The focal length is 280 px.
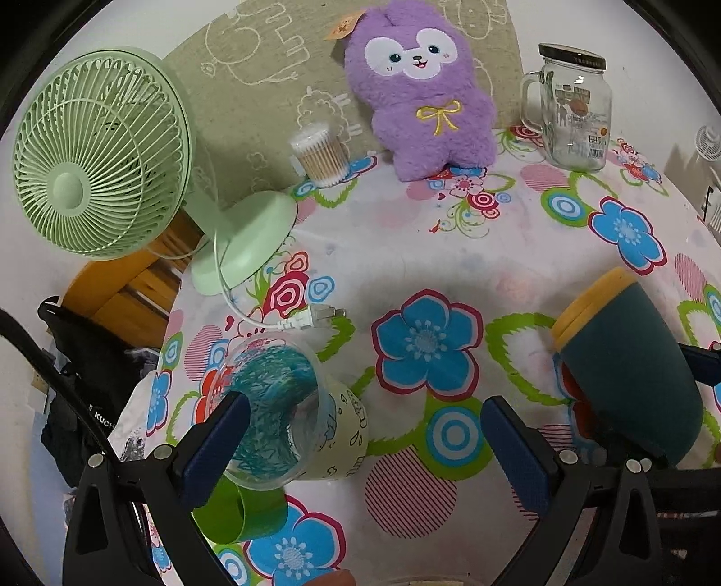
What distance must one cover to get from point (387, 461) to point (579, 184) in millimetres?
308

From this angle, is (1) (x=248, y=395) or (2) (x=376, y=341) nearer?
(1) (x=248, y=395)

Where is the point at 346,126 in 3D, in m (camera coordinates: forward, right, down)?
(0.303, -0.022, -0.247)

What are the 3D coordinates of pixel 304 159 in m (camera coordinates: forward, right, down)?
(0.293, -0.071, -0.188)

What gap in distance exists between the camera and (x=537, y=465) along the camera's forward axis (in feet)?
0.206

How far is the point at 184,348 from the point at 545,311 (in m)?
0.348

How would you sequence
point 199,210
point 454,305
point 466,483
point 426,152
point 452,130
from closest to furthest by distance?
point 466,483
point 454,305
point 452,130
point 426,152
point 199,210

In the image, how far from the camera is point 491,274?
187 mm

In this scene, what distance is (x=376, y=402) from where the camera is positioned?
17.0cm

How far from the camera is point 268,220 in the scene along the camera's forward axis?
0.298m

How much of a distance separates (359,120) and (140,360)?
85.7 centimetres

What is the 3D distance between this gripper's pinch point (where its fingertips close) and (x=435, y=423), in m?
0.056

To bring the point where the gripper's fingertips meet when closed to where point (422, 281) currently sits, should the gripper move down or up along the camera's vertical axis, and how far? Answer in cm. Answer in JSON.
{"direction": "up", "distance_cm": 6.0}

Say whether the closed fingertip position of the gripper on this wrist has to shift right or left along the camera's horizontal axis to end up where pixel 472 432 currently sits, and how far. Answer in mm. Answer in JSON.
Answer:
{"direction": "right", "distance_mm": 63}

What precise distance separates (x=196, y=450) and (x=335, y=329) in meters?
0.150

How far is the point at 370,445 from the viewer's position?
0.157 m

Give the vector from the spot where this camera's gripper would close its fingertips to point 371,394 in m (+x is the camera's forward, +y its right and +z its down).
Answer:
(0.044, 0.006, 0.017)

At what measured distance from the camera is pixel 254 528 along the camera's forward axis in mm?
118

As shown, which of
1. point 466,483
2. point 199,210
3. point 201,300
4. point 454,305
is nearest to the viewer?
point 466,483

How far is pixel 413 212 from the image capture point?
9.74 inches

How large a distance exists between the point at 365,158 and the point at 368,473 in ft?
1.199

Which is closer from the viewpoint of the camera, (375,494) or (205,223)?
(375,494)

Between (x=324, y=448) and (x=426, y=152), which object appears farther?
(x=426, y=152)

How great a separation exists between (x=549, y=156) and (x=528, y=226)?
0.124 m

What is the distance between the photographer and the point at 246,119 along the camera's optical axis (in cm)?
27.3

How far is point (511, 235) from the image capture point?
0.647 ft

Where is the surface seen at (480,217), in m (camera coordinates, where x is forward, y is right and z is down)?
(0.217, 0.102, -0.085)
